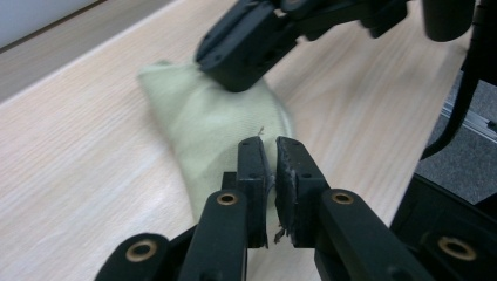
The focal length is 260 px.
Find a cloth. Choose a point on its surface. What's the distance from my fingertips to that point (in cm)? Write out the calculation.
Where the fingertips would meet: at (270, 157), depth ≈ 11.4 cm
Cloth: at (209, 117), depth ≈ 10.1 cm
Forward = object depth − fingertip depth = 10.1 − 11.4 = -1.3 cm
Right of the fingertips ≈ -2.5 cm
Down from the fingertips ≈ -1.7 cm
Total distance = √(forward² + right² + down²) = √((-1.3)² + (-2.5)² + (-1.7)²) = 3.3 cm
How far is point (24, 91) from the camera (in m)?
0.139
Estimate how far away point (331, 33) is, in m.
0.191
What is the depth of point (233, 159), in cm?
9.8
